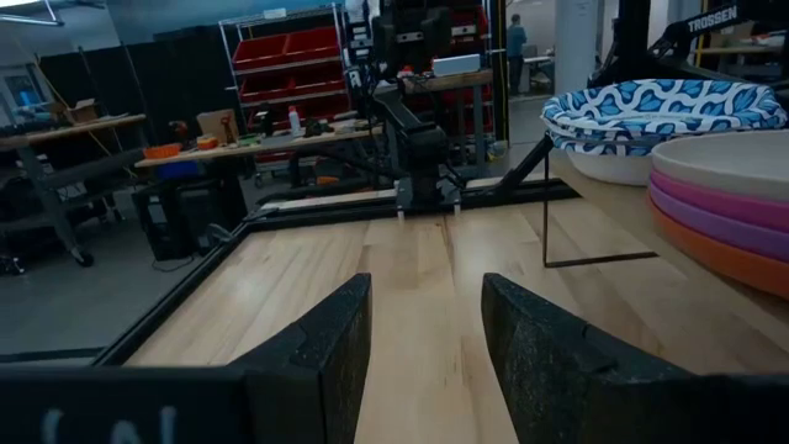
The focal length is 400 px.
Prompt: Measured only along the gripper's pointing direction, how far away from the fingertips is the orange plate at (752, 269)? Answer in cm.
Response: Roughly 6.2 centimeters.

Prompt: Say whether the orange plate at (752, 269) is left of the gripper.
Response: nope

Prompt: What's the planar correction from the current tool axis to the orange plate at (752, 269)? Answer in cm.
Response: Right 14.7 centimeters, down 2.2 centimeters.

